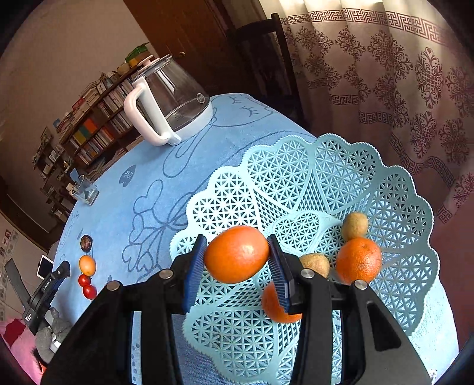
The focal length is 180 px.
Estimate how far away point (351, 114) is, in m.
0.634
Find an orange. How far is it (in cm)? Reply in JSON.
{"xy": [237, 253], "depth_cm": 9.7}
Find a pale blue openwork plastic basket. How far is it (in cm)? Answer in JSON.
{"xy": [293, 189], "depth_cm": 18.3}
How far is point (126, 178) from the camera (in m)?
0.390
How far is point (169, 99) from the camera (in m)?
0.319
